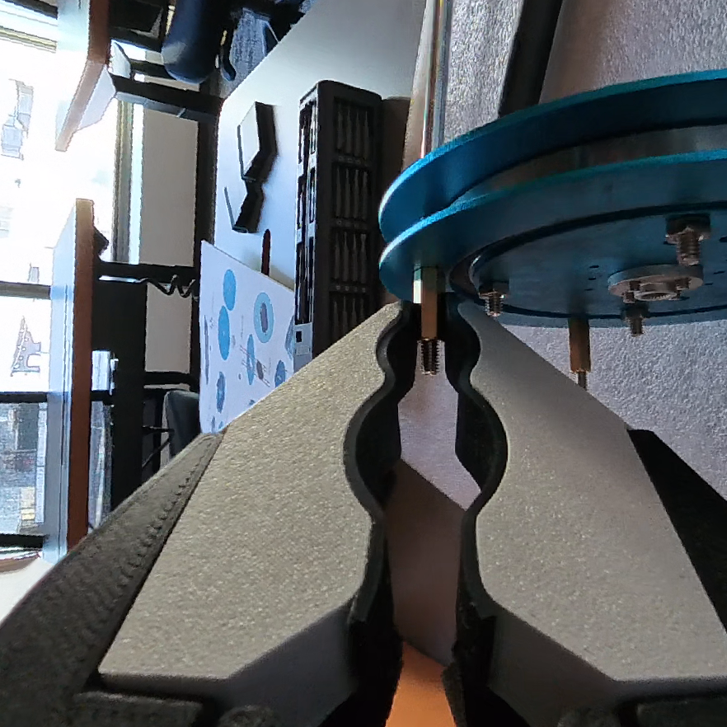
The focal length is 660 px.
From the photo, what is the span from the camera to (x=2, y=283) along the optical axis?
326.0cm

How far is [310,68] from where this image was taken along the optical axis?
1.622 ft

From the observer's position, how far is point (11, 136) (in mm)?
3313

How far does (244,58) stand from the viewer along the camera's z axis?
9.732 ft

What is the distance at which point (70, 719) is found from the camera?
0.213ft

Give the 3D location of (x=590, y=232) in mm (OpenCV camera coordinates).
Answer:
(41, -23, 112)

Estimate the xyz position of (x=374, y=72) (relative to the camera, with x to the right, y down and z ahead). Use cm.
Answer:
(1.1, -17.5, 39.9)

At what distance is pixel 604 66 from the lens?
0.231 meters

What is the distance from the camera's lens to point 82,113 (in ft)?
5.325

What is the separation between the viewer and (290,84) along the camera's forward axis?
20.90 inches

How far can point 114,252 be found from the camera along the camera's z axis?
3517 mm

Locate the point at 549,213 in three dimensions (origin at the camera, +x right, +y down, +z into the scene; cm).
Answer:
(3.1, -2.5, 10.5)
